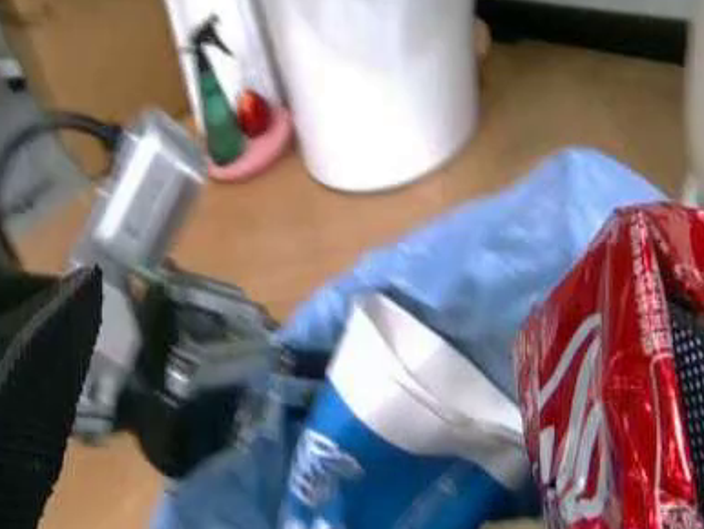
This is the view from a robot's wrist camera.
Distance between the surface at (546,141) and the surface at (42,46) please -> 1066mm
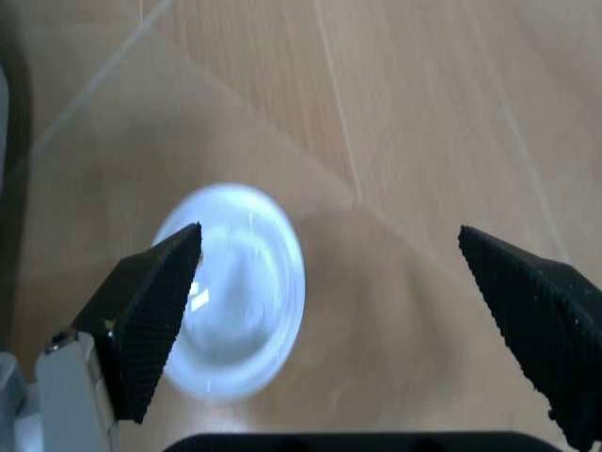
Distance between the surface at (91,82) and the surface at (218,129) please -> 111mm
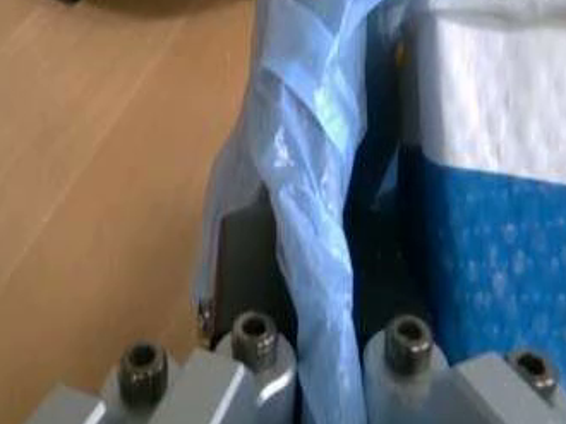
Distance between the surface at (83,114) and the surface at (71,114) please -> 12mm
